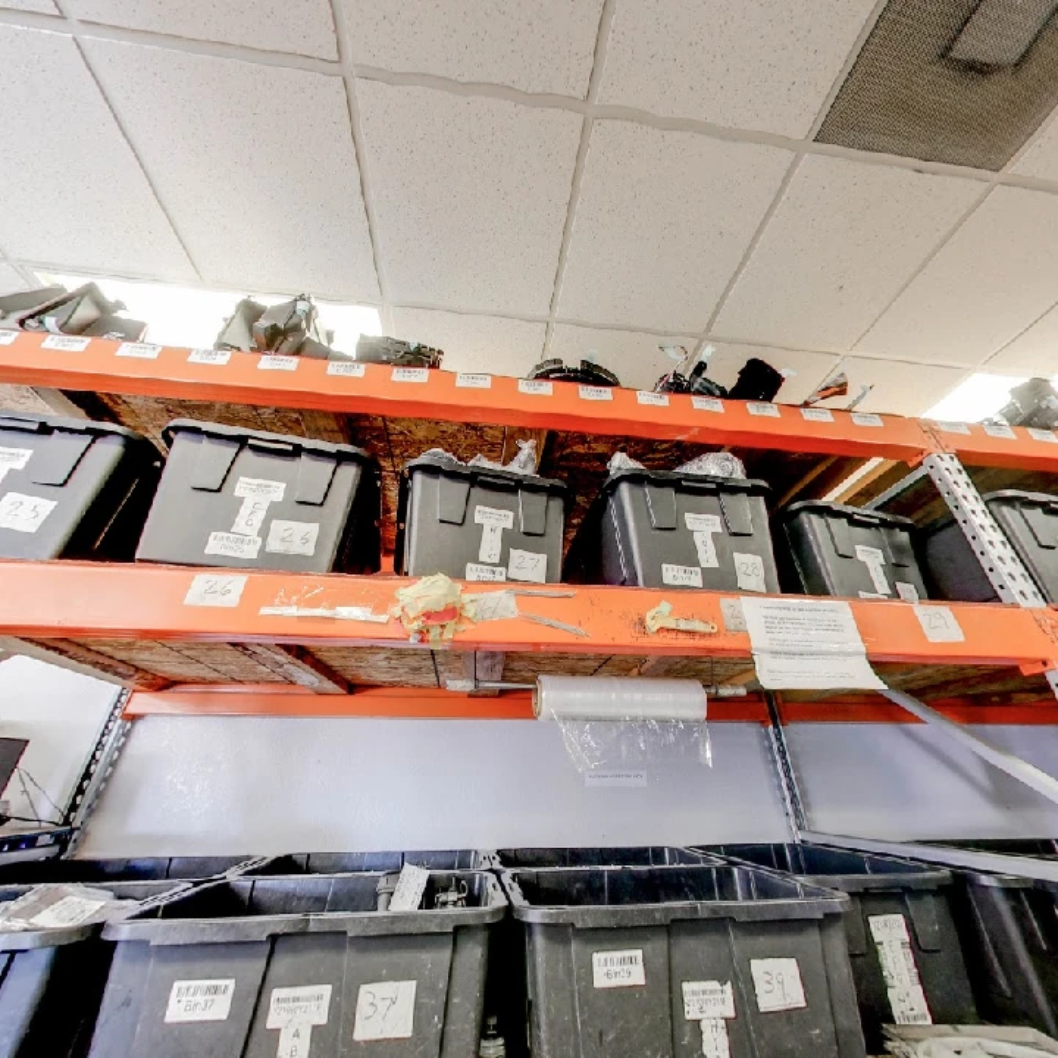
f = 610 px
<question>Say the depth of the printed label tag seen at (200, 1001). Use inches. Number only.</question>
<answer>34.3</answer>
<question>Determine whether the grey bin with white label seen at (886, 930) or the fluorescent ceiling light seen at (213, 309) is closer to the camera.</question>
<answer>grey bin with white label</answer>
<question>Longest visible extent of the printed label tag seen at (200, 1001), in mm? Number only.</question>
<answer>99</answer>
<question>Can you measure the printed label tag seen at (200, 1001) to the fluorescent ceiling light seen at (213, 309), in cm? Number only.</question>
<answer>199.9</answer>
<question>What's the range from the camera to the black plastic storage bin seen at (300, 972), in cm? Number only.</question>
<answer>89.9</answer>
